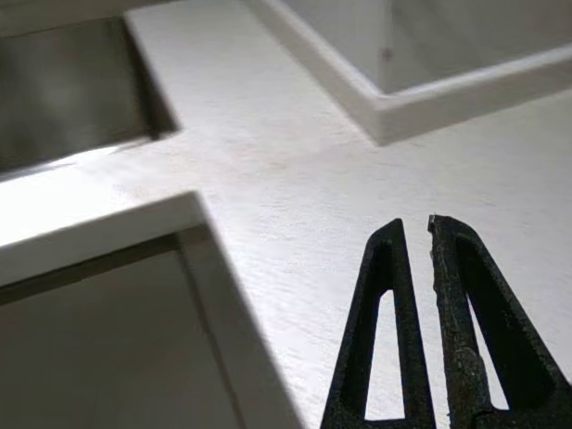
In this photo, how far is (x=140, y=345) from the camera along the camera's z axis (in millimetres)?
657

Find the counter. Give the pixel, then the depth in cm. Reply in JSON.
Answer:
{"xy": [526, 186], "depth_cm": 48.9}

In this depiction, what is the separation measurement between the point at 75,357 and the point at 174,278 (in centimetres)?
13.0

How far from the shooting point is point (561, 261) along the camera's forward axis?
16.37 inches

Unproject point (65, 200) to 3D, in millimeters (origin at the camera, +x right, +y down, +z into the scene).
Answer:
(-190, -11, 562)

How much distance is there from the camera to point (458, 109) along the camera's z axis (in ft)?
1.895

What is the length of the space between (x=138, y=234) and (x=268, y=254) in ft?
0.491

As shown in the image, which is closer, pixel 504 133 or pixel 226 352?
pixel 504 133

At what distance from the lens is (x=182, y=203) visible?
0.557 m

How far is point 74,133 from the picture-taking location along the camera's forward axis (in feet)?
3.311

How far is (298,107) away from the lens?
64.3 centimetres

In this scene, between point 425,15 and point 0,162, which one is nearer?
point 425,15

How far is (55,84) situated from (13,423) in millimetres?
510

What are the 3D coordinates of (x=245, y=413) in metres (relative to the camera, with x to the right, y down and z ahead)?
(-0.053, 0.264, 0.794)

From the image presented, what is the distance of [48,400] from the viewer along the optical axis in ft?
2.154

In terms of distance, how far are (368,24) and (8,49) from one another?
1.926 feet

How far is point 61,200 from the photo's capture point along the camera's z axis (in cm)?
56.3

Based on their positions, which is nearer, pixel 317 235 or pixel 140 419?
pixel 317 235
